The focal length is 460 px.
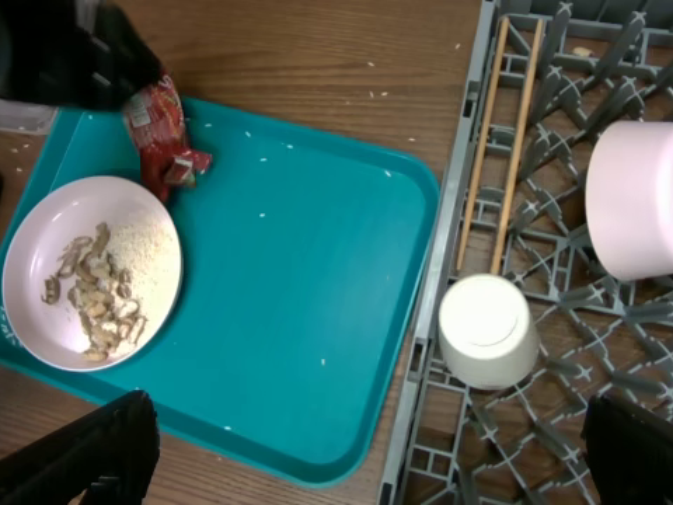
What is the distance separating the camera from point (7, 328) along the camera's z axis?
0.479m

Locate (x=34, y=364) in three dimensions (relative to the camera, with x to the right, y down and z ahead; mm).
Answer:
(-291, 108, 462)

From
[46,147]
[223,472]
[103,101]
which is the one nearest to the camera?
[103,101]

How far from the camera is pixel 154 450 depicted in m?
0.099

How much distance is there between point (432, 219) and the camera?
40.8 centimetres

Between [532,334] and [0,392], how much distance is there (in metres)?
0.500

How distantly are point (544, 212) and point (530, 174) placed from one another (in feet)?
0.119

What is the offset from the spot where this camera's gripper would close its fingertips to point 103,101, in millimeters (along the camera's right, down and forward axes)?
(-159, -133, 212)

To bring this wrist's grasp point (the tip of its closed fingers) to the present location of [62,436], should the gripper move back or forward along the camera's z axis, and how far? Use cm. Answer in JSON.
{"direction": "back", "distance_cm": 2.0}

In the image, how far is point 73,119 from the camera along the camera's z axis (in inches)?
19.80

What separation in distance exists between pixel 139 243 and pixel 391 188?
0.247 meters

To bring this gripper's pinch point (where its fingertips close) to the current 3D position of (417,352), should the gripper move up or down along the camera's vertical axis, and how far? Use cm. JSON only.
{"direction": "down", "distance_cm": 3.7}

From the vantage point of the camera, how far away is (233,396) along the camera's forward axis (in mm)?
422

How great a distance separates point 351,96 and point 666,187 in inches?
11.45

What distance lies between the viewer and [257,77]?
0.478 meters

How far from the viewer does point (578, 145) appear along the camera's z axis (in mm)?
395

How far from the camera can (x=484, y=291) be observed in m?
0.289

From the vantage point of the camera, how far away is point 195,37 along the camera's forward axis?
50.2 centimetres

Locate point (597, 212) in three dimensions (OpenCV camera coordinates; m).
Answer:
(0.175, -0.027, 0.290)

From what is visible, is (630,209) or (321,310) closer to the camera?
(630,209)

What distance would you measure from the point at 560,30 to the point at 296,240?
28.6 cm

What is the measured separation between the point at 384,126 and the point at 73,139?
1.088 feet

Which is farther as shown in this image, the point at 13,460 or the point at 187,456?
the point at 187,456

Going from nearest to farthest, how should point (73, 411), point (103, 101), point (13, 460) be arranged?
point (13, 460) → point (103, 101) → point (73, 411)

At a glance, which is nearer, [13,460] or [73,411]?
[13,460]

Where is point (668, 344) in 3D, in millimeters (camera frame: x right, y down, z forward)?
(269, 74, 346)

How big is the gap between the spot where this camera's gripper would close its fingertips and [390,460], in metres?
0.224
